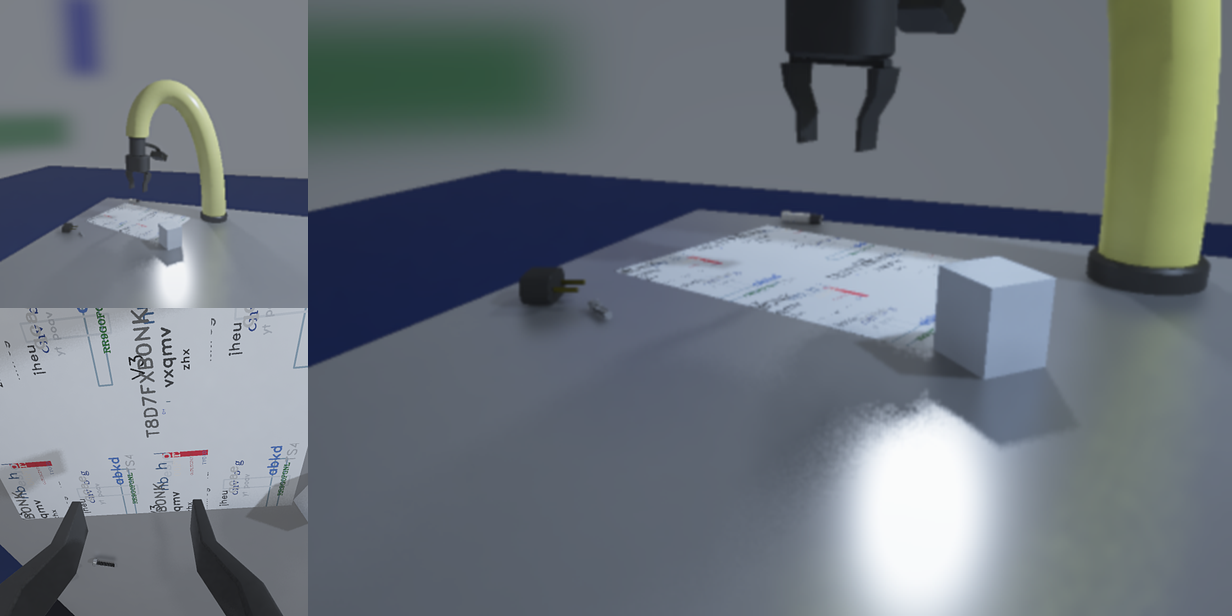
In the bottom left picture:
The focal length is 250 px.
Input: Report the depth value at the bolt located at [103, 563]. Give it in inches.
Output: About 12.3 in
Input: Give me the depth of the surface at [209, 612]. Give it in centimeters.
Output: About 38.3 cm
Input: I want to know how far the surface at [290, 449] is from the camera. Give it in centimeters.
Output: About 22.3 cm
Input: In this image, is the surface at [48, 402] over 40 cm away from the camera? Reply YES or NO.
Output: NO
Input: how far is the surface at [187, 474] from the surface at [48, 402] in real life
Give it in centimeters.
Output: About 14.1 cm
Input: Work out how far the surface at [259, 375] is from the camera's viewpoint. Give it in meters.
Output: About 0.189 m
